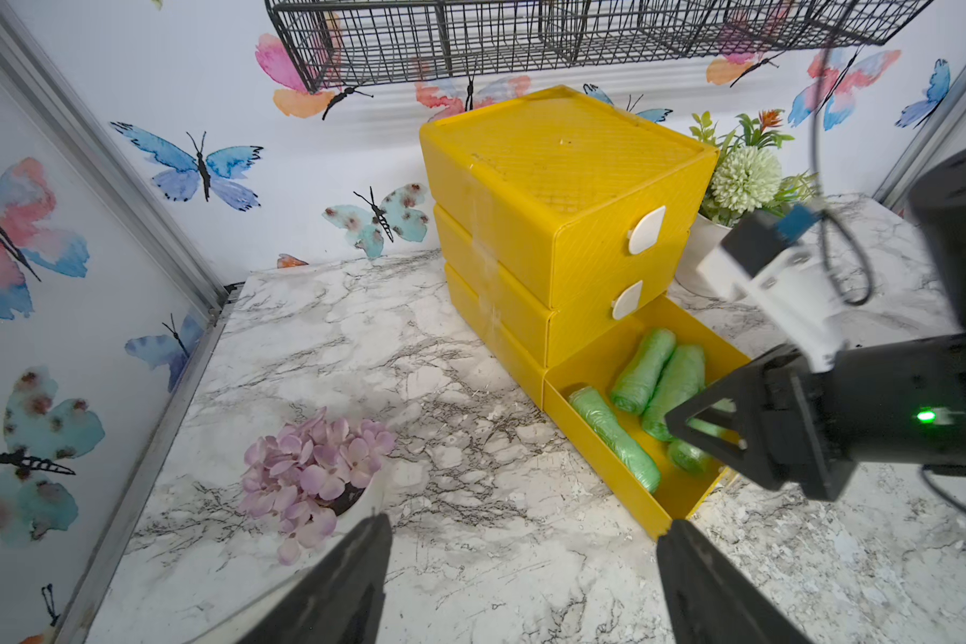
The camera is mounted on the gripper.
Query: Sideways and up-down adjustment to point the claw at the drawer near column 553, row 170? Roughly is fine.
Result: 3 centimetres to the right / 6 centimetres up
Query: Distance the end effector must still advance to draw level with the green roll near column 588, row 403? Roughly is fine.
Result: 22 centimetres
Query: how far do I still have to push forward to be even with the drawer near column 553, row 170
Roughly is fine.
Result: 24 centimetres
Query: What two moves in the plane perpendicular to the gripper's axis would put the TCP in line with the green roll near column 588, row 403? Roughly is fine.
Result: 7 centimetres to the right / 13 centimetres down
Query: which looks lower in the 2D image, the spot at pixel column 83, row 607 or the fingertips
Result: the spot at pixel column 83, row 607
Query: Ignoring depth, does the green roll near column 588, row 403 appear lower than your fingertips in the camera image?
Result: no
